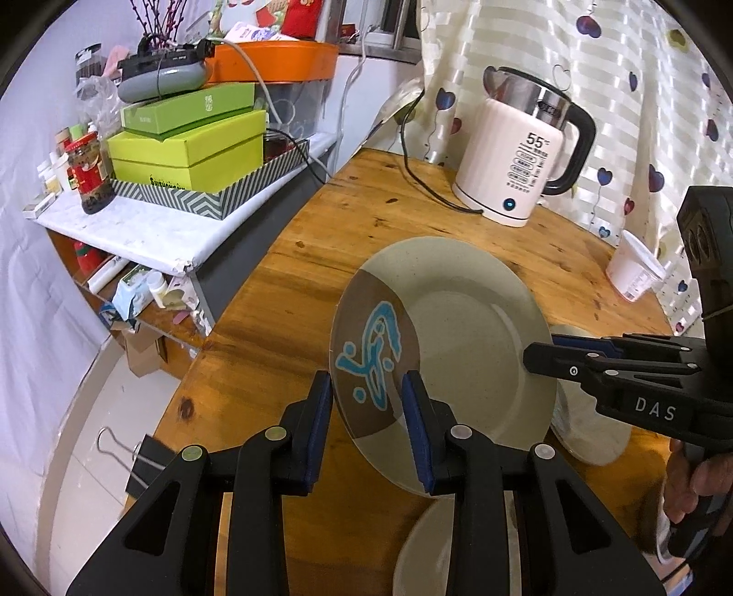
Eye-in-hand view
What depth does the camera see the spot at (x=402, y=99) at?
Answer:
around 15.3 in
Please verify whether the lens is less than 8 in from the spot at (x=554, y=239).
Answer:
no
Which is further into the scene, the spot at (x=186, y=440) or the spot at (x=194, y=142)?
Answer:
the spot at (x=194, y=142)
Give me the depth of the spot at (x=425, y=146).
Answer:
around 19.8 in
Depth reading at the spot at (x=588, y=228)?
Answer:
around 20.4 in
i need the depth for the spot at (x=402, y=369)
Answer:
around 5.4 in
Could you work out the distance between the spot at (x=402, y=369) and the spot at (x=402, y=99)?
Answer:
around 18.3 in
